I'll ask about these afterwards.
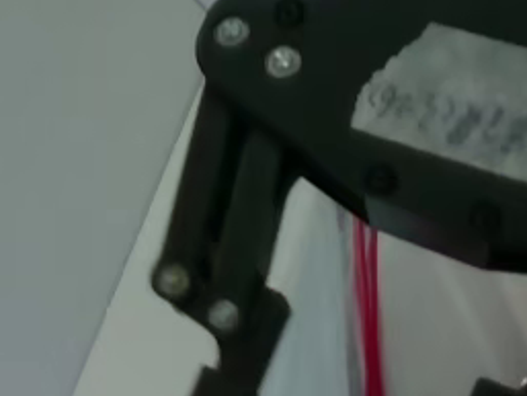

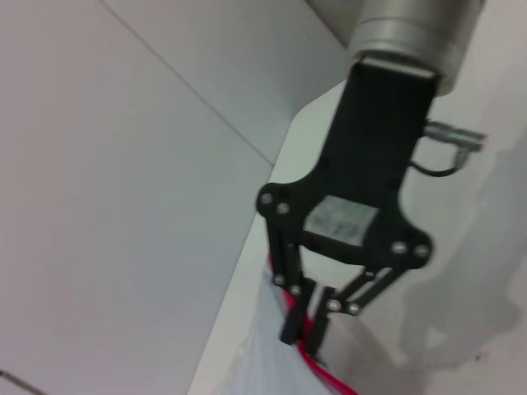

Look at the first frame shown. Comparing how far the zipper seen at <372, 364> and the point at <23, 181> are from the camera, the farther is the point at <23, 181>.
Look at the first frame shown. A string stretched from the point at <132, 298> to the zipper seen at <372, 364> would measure 7 inches.
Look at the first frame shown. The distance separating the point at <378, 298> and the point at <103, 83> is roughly 9 inches.
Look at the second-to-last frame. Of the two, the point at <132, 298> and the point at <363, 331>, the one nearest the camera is the point at <363, 331>.
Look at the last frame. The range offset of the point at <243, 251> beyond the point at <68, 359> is 7 inches.
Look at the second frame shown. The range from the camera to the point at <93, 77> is 21 inches.
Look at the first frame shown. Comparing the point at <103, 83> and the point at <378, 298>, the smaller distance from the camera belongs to the point at <378, 298>.
